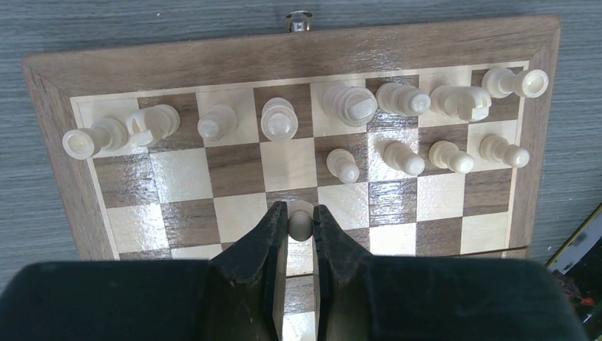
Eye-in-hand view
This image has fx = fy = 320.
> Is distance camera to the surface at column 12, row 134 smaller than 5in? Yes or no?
No.
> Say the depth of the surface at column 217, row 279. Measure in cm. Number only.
4.1
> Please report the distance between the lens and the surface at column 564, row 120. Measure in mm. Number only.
218
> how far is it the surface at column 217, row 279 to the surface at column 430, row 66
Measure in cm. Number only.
17.4
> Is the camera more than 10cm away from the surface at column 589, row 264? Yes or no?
Yes.
